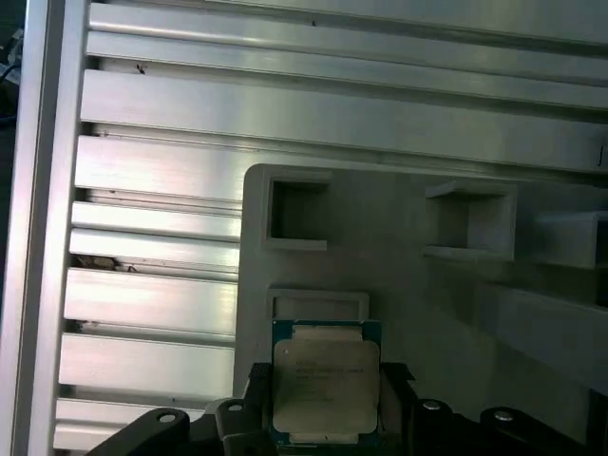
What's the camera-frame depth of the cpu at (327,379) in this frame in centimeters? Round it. Approximately 15cm.
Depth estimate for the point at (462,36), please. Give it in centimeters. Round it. Approximately 23cm.
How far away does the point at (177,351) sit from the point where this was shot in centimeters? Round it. Approximately 23cm.
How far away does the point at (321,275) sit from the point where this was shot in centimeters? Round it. Approximately 22cm.
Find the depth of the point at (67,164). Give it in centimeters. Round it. Approximately 22cm.
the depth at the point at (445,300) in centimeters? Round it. Approximately 22cm.
